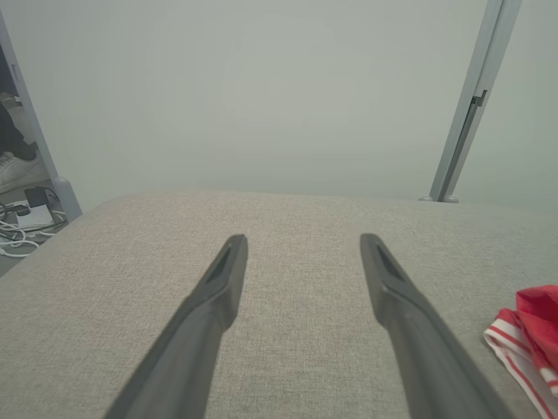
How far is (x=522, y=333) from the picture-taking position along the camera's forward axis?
0.178 m

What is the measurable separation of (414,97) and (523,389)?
0.598 meters

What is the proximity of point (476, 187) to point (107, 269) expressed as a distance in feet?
2.654

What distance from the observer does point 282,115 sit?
26.01 inches

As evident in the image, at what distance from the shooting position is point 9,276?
301mm

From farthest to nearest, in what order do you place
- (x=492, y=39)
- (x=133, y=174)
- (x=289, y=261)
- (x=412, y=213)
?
(x=133, y=174) → (x=492, y=39) → (x=412, y=213) → (x=289, y=261)

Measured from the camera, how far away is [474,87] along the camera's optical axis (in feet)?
1.929

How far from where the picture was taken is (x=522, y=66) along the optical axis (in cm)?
55.4

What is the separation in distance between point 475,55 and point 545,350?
2.065 feet

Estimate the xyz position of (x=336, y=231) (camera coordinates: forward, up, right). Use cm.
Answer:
(33.2, -2.7, 6.8)

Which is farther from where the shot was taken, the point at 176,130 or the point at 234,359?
the point at 176,130

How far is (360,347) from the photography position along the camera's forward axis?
19.8cm

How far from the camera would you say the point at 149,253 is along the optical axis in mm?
307

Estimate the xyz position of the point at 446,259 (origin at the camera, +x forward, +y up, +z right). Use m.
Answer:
(0.280, -0.053, 0.177)

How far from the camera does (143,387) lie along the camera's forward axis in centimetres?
5.5

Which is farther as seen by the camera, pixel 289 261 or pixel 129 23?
pixel 129 23

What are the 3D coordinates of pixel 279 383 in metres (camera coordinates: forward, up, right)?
(0.179, -0.114, 0.000)

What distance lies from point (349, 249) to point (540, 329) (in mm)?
171

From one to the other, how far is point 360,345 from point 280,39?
23.49 inches

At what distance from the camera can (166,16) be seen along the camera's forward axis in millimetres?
593

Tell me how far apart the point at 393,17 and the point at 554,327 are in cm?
60.3

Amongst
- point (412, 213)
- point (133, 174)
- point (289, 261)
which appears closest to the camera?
point (289, 261)

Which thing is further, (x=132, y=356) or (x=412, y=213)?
(x=412, y=213)
